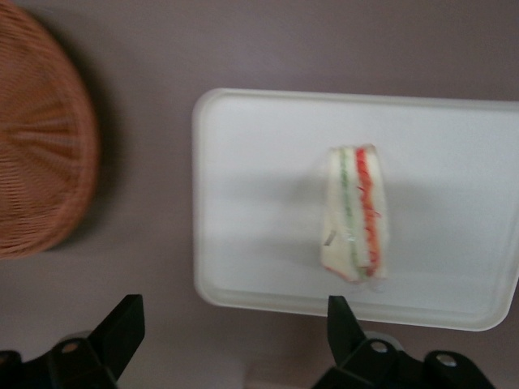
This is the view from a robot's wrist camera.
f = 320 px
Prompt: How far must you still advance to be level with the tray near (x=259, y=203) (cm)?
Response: About 21.6cm.

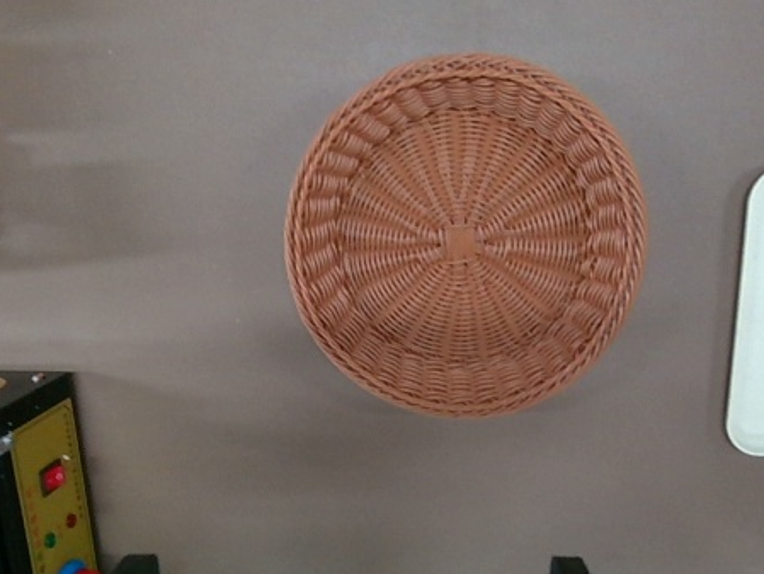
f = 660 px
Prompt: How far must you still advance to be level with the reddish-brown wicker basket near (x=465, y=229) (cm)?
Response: About 43.3cm.

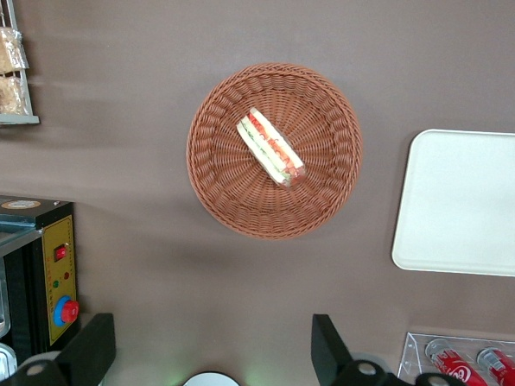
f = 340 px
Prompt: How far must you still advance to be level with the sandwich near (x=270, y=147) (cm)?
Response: About 37.5cm.

